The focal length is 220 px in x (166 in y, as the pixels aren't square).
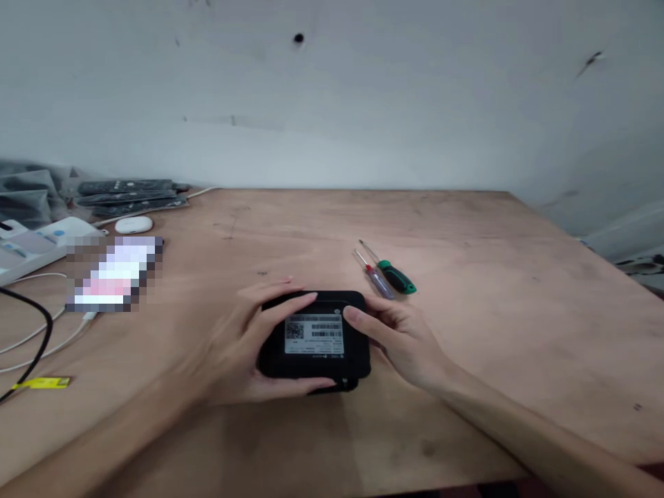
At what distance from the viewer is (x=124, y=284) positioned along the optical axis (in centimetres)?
29.8

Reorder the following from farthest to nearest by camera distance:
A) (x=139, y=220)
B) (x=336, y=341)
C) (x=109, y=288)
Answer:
1. (x=139, y=220)
2. (x=109, y=288)
3. (x=336, y=341)

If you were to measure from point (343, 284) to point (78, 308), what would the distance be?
392mm

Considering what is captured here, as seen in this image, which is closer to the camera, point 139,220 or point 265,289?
point 265,289

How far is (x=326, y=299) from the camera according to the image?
22.8 cm

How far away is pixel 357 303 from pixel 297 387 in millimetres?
115

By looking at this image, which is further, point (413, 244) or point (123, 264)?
point (413, 244)

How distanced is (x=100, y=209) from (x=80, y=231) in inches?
3.15

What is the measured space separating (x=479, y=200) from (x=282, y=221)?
0.525 metres

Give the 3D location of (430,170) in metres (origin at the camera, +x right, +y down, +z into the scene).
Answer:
(0.236, -0.257, 0.588)

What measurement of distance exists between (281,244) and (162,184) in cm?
31.1

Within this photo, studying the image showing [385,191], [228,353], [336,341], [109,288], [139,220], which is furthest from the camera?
[385,191]

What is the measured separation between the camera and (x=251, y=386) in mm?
186

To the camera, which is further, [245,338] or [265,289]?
[265,289]

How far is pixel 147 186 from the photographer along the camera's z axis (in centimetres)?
39.0

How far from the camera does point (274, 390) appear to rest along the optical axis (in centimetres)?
18.8

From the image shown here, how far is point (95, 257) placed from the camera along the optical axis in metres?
0.264

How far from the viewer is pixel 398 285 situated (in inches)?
14.43

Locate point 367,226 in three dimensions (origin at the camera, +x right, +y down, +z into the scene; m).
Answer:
(0.069, -0.062, 0.472)

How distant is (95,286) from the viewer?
265mm

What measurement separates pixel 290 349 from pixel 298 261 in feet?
0.650

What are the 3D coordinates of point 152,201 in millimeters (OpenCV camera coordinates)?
(-359, -127, 384)

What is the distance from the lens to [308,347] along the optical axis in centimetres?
20.9
